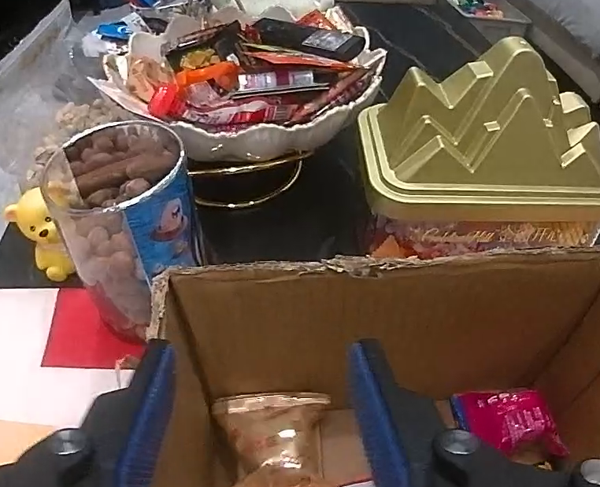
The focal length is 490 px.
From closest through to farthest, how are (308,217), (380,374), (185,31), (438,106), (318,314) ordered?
(380,374) < (318,314) < (438,106) < (308,217) < (185,31)

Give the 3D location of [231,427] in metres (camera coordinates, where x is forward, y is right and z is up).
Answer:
(0.275, -0.040, -0.111)

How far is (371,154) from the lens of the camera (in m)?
0.353

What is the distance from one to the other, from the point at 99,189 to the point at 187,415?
0.182 m

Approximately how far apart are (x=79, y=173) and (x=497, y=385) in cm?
32.6

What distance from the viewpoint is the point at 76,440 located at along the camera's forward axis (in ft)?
0.241

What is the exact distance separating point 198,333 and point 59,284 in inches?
9.02

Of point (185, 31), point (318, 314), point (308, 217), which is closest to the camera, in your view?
point (318, 314)

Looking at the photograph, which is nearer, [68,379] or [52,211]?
[52,211]

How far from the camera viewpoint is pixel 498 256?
0.708ft

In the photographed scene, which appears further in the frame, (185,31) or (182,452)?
(185,31)

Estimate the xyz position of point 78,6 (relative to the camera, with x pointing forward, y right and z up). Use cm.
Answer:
(221.3, -119.1, 129.4)

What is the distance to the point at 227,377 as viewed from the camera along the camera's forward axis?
0.271 meters

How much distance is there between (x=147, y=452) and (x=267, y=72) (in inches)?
14.74

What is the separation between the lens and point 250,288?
217 millimetres

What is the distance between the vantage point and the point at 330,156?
52.9 cm

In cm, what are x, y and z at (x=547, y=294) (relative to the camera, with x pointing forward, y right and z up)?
(23.6, 13.4, -2.8)

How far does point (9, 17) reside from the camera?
1548 millimetres

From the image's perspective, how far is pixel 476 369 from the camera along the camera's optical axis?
0.283 m

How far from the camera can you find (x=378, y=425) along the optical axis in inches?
3.55

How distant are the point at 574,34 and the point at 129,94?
1.291 meters

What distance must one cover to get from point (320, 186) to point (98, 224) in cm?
26.9

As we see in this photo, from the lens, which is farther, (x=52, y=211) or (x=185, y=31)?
(x=185, y=31)
